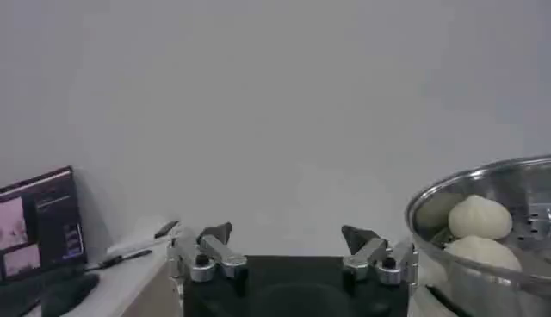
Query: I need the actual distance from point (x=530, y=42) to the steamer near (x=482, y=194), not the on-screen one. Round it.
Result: 38cm
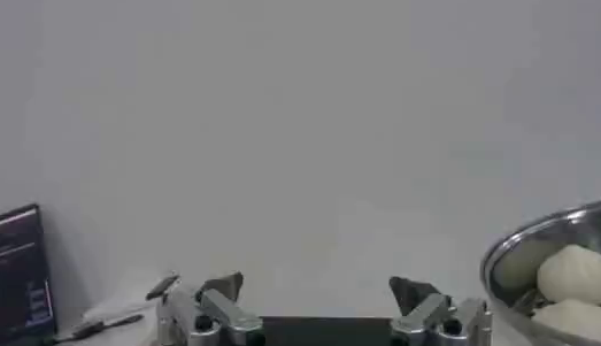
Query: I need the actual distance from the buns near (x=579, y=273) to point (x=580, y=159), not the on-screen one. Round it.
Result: 32cm
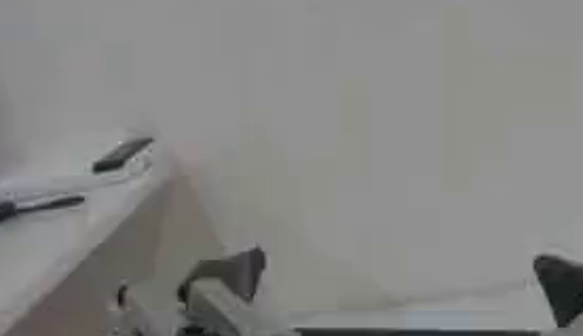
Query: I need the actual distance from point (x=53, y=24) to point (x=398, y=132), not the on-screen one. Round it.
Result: 39cm
